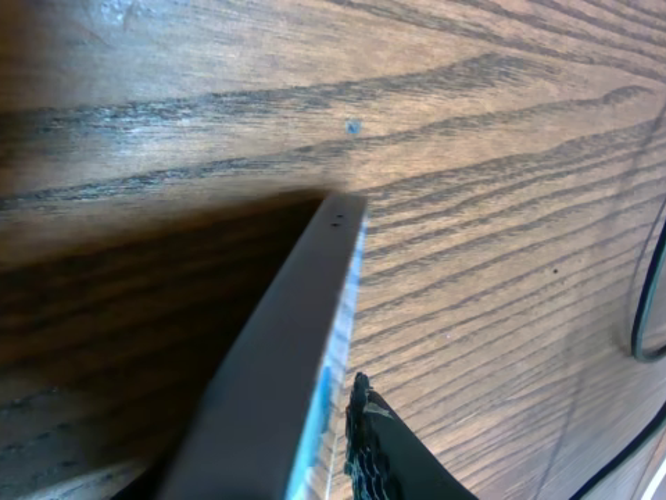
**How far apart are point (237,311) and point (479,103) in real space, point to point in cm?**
7.3 cm

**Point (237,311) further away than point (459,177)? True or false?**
false

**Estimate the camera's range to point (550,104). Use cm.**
12.6 cm

